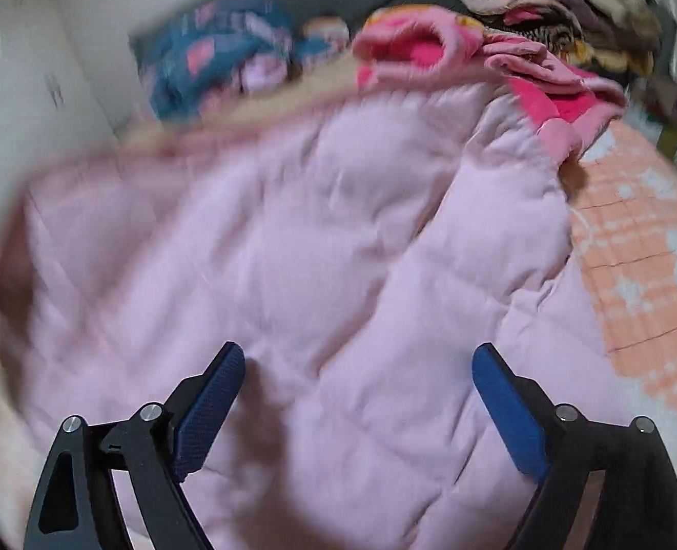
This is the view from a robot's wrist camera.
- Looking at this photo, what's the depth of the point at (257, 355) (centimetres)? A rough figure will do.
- It's roughly 12 centimetres from the lens.
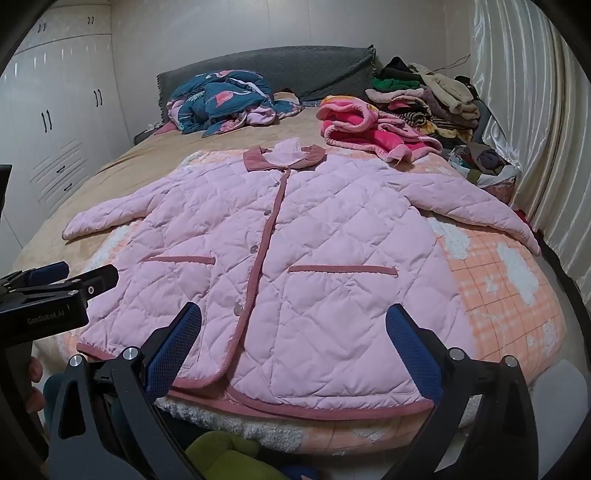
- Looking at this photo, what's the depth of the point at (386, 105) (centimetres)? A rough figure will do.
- It's roughly 143 centimetres from the lens.
